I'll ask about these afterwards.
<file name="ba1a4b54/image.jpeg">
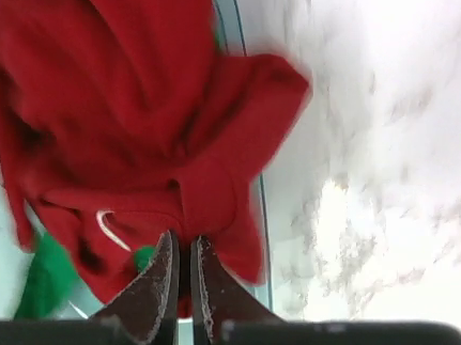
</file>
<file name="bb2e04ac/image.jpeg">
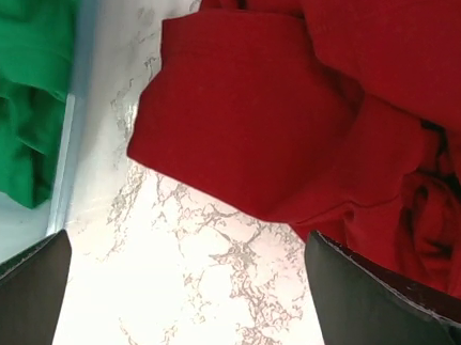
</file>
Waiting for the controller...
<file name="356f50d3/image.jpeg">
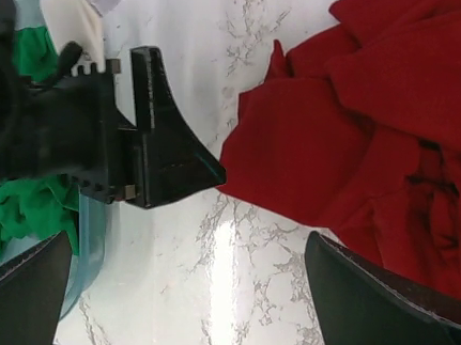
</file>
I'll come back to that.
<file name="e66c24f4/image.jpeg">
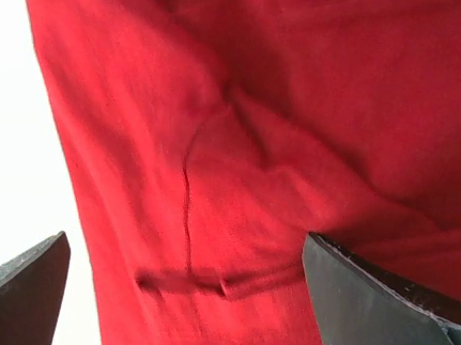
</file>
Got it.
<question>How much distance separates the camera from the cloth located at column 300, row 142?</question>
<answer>Roughly 14.0 centimetres</answer>
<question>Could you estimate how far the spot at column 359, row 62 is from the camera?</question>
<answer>Roughly 13.0 centimetres</answer>
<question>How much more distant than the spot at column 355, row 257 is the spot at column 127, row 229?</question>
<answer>Roughly 5.9 centimetres</answer>
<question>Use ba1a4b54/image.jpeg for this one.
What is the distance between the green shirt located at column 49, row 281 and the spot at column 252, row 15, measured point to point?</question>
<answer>Roughly 31.2 centimetres</answer>
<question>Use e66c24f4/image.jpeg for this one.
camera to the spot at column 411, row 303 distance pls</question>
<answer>Roughly 8.7 centimetres</answer>
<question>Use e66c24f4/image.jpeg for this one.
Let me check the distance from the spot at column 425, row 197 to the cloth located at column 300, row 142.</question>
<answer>Roughly 4.1 centimetres</answer>
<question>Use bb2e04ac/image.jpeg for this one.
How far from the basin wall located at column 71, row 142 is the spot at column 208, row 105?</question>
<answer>Roughly 12.1 centimetres</answer>
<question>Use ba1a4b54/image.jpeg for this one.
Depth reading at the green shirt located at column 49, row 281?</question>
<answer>Roughly 38.9 centimetres</answer>
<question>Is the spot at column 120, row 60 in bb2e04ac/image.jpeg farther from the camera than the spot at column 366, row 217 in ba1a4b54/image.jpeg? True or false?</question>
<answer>False</answer>
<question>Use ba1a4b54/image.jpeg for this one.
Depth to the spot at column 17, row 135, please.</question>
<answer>Roughly 33.7 centimetres</answer>
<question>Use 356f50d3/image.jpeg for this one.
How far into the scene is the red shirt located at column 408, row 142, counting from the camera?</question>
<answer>Roughly 30.7 centimetres</answer>
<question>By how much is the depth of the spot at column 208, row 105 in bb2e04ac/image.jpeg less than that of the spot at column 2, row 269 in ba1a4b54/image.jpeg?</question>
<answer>16.7 centimetres</answer>
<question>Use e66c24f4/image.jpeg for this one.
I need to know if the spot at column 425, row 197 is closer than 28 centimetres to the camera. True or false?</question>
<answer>True</answer>
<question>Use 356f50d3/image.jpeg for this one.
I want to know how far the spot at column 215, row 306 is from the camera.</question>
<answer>Roughly 40.9 centimetres</answer>
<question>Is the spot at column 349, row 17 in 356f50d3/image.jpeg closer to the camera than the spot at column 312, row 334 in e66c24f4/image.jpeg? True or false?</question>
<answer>False</answer>
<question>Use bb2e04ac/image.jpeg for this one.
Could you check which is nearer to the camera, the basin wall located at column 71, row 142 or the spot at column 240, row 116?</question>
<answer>The spot at column 240, row 116</answer>
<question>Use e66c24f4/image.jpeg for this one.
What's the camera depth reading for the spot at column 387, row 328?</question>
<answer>Roughly 9.0 centimetres</answer>
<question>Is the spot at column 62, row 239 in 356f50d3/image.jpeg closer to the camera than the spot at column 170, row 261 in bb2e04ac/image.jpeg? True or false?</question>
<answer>True</answer>
